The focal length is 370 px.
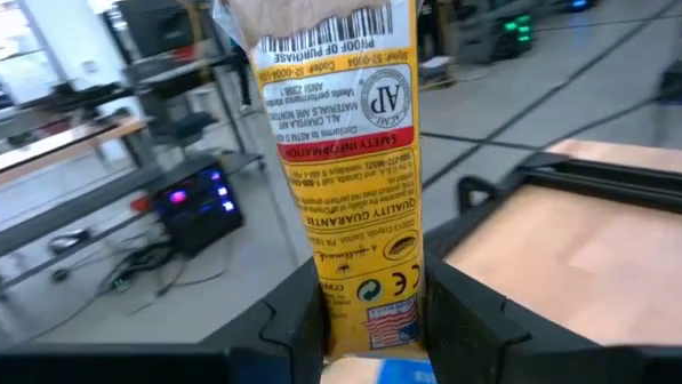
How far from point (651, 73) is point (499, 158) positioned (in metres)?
1.77

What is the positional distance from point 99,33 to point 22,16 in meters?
0.63

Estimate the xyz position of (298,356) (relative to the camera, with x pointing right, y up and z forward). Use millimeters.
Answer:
(-7, -29, 64)

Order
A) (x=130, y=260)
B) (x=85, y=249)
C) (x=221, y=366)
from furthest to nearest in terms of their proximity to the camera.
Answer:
(x=85, y=249) → (x=130, y=260) → (x=221, y=366)

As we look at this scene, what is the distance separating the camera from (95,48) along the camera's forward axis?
3547mm

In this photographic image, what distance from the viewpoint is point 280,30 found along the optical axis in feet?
0.23

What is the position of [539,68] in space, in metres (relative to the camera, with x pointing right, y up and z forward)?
(2.168, 1.352, 4.089)

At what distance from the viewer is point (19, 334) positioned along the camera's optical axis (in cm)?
217.7

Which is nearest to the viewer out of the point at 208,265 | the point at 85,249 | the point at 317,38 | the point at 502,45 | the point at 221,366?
the point at 221,366

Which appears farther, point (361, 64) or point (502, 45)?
point (502, 45)

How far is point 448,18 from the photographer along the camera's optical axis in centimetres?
470.1

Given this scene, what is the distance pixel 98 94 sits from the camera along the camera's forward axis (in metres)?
2.43

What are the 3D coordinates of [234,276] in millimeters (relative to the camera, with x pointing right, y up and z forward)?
(-632, -499, 2173)

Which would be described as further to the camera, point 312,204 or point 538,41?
point 538,41

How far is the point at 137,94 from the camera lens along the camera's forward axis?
251.0 centimetres

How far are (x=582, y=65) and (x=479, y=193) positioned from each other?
4.04 metres

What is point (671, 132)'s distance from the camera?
7.588 ft

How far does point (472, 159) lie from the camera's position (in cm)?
265.8

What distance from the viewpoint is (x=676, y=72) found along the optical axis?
2.56m

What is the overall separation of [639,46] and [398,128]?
196.76 inches

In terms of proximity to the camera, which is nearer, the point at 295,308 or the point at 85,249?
the point at 295,308

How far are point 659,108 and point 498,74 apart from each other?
188.9 centimetres

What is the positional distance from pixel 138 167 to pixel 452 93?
3178 mm
